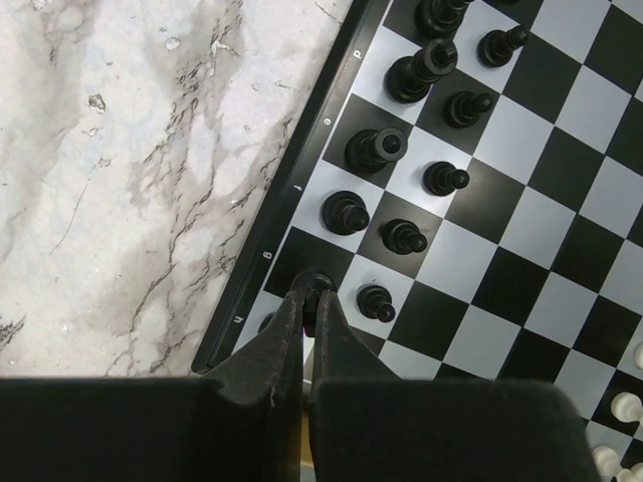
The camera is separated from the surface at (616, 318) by 22 cm.
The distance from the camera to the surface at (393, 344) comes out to 21 cm.
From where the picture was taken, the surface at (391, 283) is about 20 cm away.
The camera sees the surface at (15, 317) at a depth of 20 cm.
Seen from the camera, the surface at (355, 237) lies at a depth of 20 cm.
